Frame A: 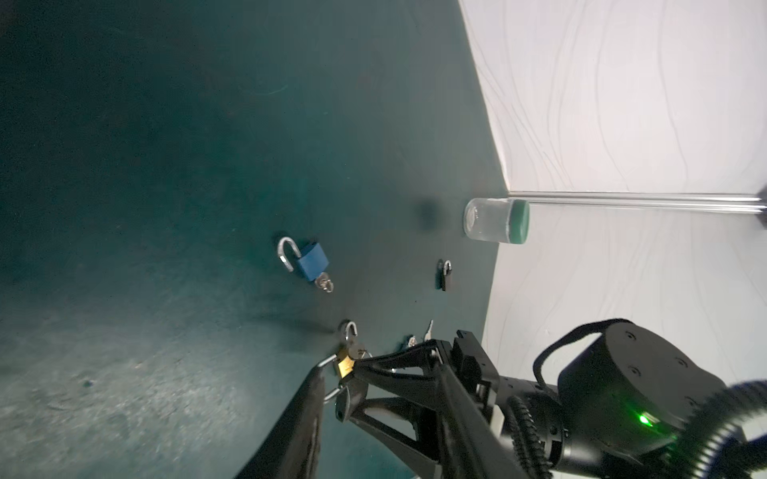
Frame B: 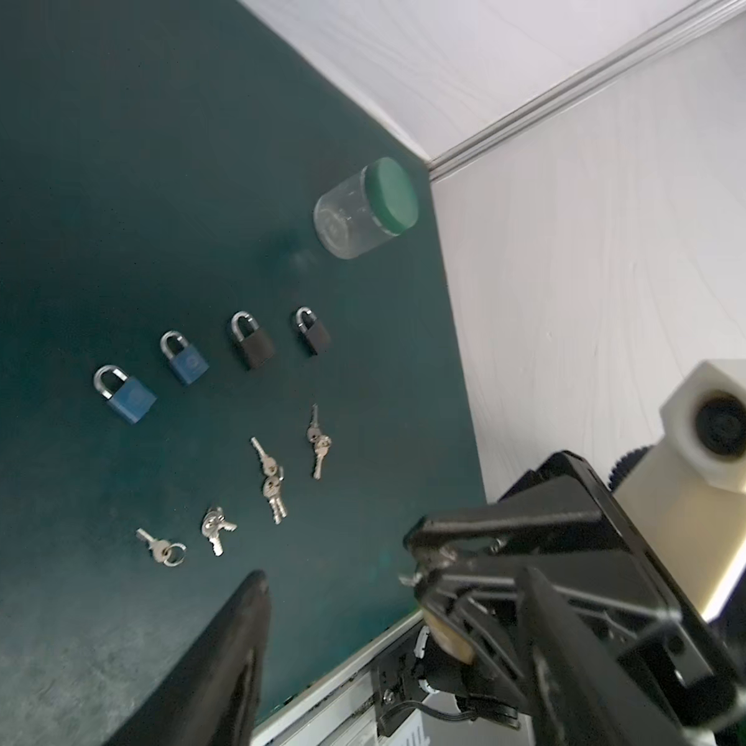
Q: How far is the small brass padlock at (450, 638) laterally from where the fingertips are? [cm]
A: That's 2.1 cm to the right.
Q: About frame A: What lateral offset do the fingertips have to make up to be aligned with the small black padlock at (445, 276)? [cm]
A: 12.7 cm to the right, approximately.
